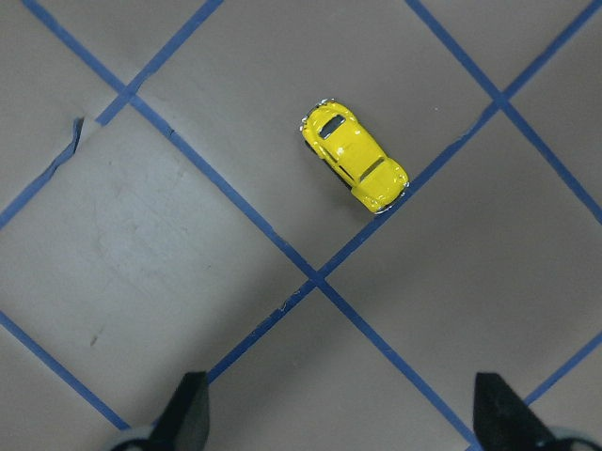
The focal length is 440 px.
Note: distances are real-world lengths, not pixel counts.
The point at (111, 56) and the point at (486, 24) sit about 32.1 cm from each other.
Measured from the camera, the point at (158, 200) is 38.7 cm away.
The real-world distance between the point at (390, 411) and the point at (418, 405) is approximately 2.7 cm.
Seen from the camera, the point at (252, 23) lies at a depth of 36.7 cm.
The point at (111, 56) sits 36.8 cm from the camera.
